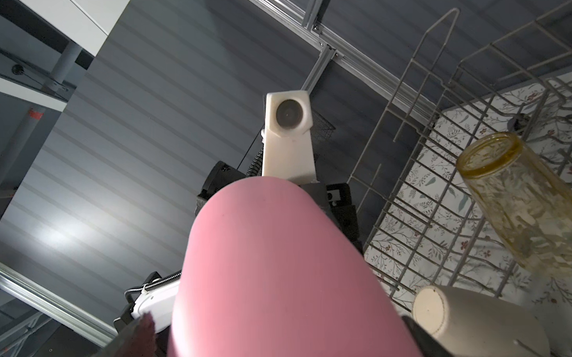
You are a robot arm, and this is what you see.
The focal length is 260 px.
how far away is the amber cup located at (529,210) from the camera in this shot
A rough figure will do. Tell me briefly.
Answer:
27 centimeters from the camera.
Using depth, how far is pixel (291,105) from the amber cup located at (529,210)? A rough figure will do. Tell me briefly.
Answer:
Approximately 26 centimeters.
How far from the camera would you say pixel (455,217) is? A rough figure will do. Answer in a sentence.
Answer:
I'd say 52 centimeters.
distance from camera to pixel (371,116)? A rough figure will do. Tell me briefly.
Answer:
Maybe 83 centimeters.
Which is further into the scene, pixel (438,229) or pixel (291,105)? Answer in a sentence.
Answer:
Pixel (438,229) is deeper.
What distance is there between pixel (438,229) and pixel (216,135)? A rough figure will do. Tell me briefly.
Answer:
Just about 60 centimeters.
